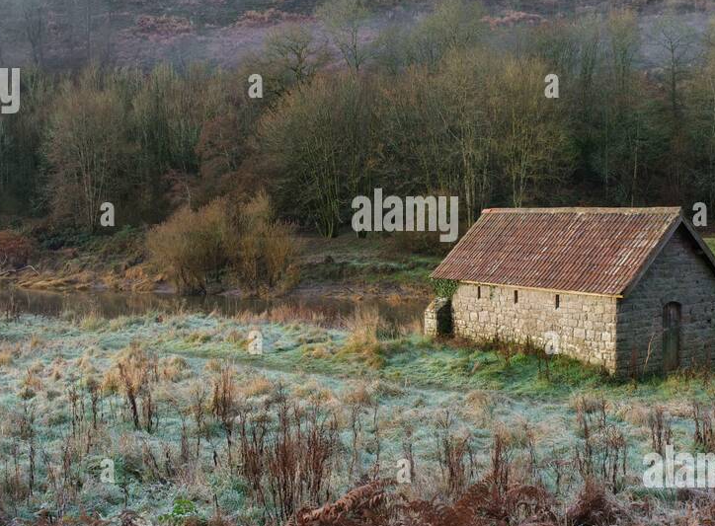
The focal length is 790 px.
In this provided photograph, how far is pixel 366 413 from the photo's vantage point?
1336 centimetres

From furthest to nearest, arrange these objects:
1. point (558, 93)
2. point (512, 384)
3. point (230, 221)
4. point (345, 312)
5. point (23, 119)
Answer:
1. point (23, 119)
2. point (558, 93)
3. point (230, 221)
4. point (345, 312)
5. point (512, 384)

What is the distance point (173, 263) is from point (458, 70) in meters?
17.1

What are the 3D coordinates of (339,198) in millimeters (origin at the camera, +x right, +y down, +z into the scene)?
(-1014, -3721, 45889)

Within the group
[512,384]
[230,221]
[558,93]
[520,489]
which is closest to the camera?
[520,489]

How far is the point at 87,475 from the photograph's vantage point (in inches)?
375

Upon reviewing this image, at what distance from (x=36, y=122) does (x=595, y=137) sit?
125 feet

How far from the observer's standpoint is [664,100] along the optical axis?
1907 inches

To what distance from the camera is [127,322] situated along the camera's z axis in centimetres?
2694

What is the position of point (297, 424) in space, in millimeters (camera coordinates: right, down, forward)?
(-794, 2180, 10729)

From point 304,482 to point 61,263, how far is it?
41.2 meters

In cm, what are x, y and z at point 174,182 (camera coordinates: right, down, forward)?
(-1118, -498, 4929)

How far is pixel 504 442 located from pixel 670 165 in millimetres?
40847

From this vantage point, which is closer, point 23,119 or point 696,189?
point 696,189

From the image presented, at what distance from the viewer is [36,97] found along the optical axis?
5951cm

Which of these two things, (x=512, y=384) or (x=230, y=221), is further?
(x=230, y=221)

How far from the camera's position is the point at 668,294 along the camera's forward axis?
18109 mm

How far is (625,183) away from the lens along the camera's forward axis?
46843 millimetres

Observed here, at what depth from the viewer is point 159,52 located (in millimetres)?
80744

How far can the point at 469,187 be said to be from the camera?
40.9 meters

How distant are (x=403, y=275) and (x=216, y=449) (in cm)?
2773

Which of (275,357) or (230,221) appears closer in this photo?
(275,357)

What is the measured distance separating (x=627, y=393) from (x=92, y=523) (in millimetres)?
11610
